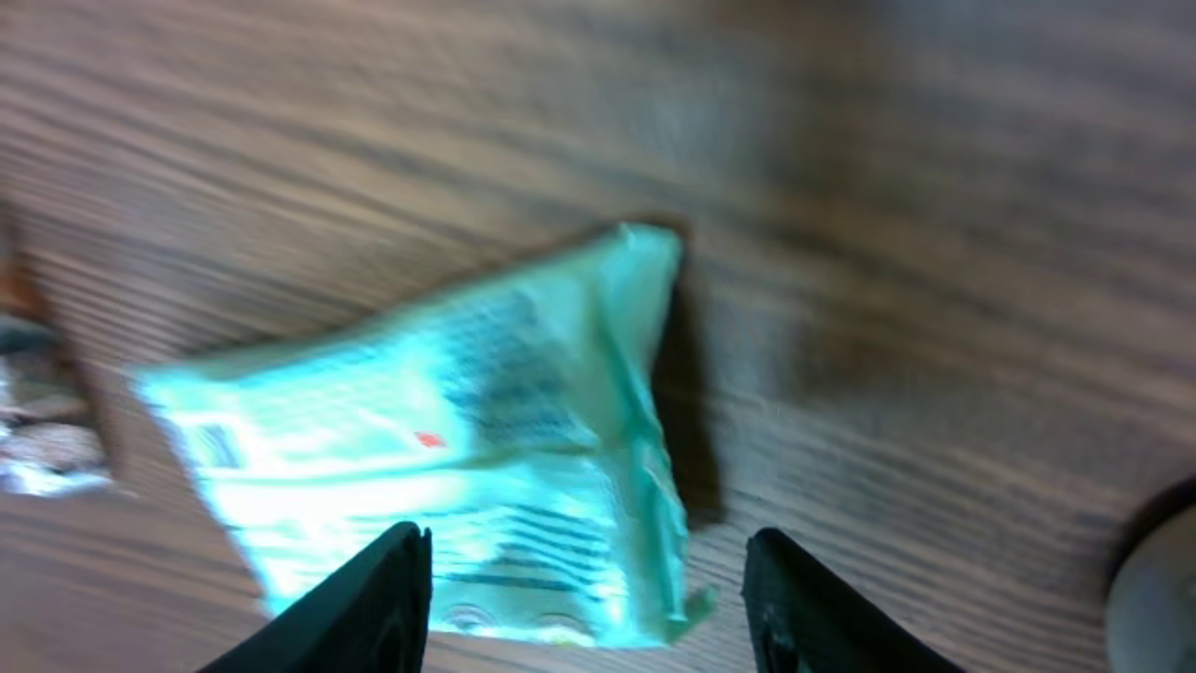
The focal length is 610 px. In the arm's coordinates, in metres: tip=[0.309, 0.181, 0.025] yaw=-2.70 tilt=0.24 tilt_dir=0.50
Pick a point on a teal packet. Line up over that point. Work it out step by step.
Teal packet: pixel (455, 419)
Where the gripper would land: (616, 485)
Offset right in the image ≈ -0.033 m
Offset up in the image ≈ 0.007 m
Image right, in the arm's axes = (cos(yaw), sin(yaw)) = (cos(-2.70), sin(-2.70)) = (-0.904, -0.427)
Image up, in the arm's axes = (-sin(yaw), cos(yaw)) = (0.427, -0.904)
Move = offset right * image right + offset up * image up = -0.033 * (-0.904, -0.427) + 0.007 * (0.427, -0.904) = (0.033, 0.008) m
Goal = tip + move = (0.309, 0.181) + (0.033, 0.008) = (0.342, 0.189) m
Length of the move = sqrt(0.033^2 + 0.008^2) = 0.034 m
Lined up before moving (within 0.02 m)? 0.034 >= 0.02, so no
